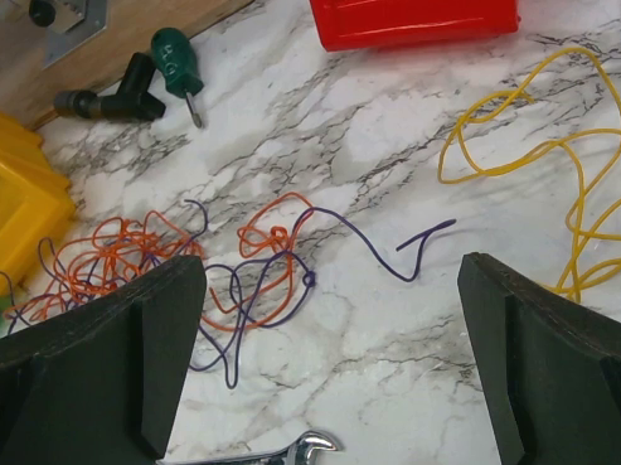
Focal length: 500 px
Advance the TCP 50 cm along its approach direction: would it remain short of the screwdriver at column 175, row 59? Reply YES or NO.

NO

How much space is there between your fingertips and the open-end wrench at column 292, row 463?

6.3 in

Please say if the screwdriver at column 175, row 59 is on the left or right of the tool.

left

